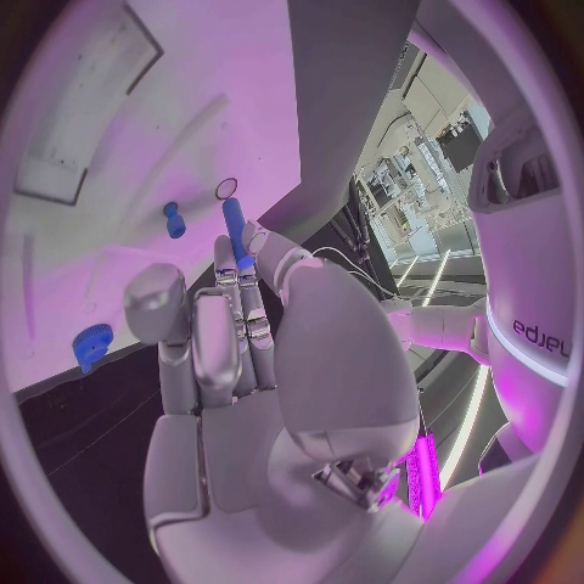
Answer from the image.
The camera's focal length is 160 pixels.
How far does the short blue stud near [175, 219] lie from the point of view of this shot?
3.8 inches
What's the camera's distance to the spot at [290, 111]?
4.1 inches
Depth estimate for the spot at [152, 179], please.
2.9 inches
